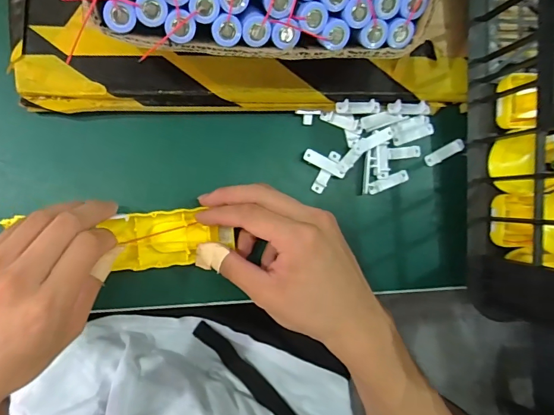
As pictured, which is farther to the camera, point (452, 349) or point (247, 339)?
point (452, 349)

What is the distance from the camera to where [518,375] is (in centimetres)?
120.2

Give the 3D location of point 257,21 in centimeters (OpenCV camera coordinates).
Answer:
(-1.3, -11.2, 25.8)

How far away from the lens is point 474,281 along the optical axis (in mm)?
360

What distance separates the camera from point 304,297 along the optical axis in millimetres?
278

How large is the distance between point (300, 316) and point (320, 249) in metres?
0.049

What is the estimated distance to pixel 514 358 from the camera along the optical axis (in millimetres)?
1210

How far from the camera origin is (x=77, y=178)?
0.314 m

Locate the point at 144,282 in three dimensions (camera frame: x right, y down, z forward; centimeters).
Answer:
(-10.4, 5.9, 31.5)

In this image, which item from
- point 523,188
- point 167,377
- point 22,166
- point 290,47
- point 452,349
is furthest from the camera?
point 452,349

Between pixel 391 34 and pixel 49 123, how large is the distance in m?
0.252

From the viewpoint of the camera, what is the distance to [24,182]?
30.3 cm

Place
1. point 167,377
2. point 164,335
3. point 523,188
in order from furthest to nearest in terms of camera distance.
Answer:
point 164,335 > point 167,377 > point 523,188

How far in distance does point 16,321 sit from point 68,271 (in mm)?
36

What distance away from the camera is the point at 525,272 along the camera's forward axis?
31.9cm

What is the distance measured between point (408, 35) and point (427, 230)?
160 millimetres

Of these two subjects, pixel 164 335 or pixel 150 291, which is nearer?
pixel 150 291

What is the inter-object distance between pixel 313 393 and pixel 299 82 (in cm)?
35.8

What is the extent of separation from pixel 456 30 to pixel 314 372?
0.383 m

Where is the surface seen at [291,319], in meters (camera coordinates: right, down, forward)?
(0.009, 0.079, 0.289)

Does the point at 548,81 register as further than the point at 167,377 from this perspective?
No

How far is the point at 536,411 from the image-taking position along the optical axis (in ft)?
3.793

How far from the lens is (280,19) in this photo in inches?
10.28
